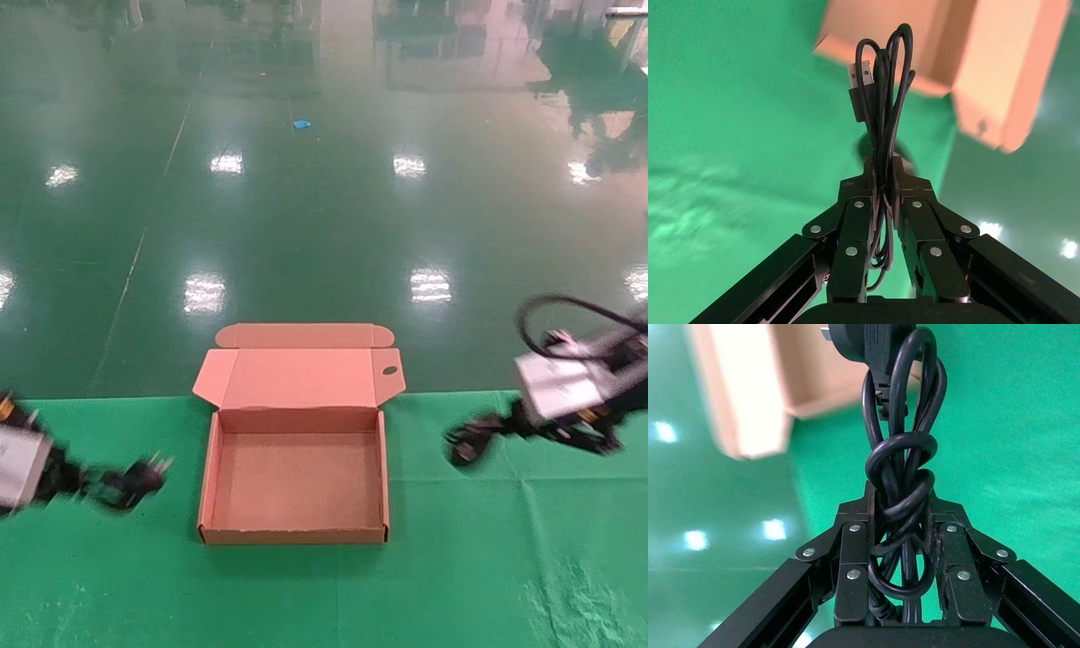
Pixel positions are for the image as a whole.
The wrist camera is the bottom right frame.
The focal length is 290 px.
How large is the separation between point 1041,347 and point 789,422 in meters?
0.317

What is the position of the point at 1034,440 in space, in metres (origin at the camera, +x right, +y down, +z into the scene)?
(0.193, -0.052, 0.320)

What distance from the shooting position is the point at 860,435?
409 mm

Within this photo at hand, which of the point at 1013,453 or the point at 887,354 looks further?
the point at 1013,453

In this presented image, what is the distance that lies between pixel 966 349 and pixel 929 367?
23.6 cm

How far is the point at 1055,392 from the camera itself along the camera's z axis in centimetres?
30.2

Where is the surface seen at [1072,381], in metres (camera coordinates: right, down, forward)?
(0.219, -0.110, 0.294)

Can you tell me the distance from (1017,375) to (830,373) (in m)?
0.238

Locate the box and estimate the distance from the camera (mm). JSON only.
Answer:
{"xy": [749, 404], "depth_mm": 465}

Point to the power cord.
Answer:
(902, 452)

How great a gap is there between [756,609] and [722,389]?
49.8cm

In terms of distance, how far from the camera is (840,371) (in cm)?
40.1

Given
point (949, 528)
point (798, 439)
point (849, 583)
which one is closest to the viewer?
point (849, 583)

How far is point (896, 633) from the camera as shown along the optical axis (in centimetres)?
6.9

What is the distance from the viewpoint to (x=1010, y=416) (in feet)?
1.068

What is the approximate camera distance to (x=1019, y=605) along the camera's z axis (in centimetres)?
9.4

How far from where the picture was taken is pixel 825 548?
0.112 metres

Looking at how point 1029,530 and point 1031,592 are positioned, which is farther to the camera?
point 1029,530

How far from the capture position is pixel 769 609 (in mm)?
85
